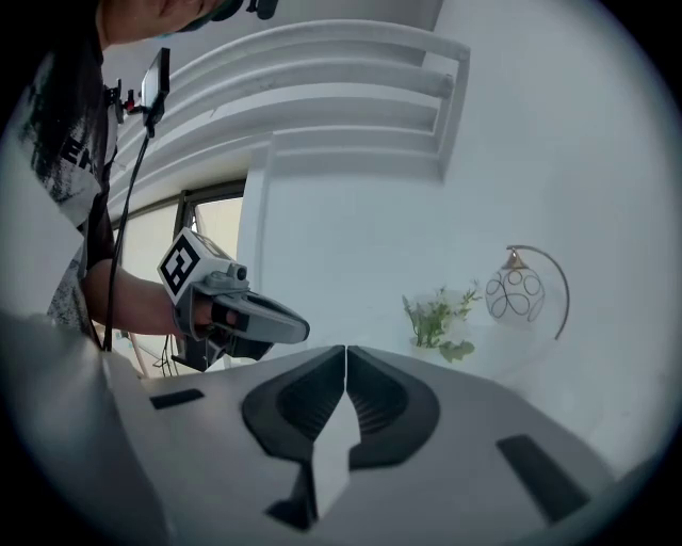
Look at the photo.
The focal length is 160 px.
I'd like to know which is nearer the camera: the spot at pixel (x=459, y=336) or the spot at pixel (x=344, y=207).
The spot at pixel (x=459, y=336), by the look of it.
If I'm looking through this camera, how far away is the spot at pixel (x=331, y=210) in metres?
Its depth is about 0.725 metres.
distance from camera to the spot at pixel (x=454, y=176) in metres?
Looks like 0.591 metres.
